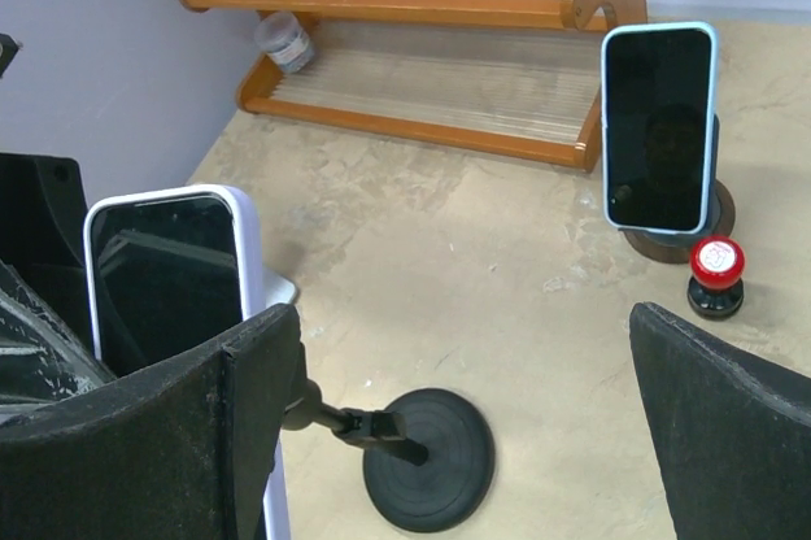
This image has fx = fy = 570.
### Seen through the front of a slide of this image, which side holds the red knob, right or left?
right

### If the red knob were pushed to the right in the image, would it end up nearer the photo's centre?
no

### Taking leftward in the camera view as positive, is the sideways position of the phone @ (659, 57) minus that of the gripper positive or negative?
negative

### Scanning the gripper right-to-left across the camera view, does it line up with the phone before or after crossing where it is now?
before

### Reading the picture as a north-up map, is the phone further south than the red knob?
no

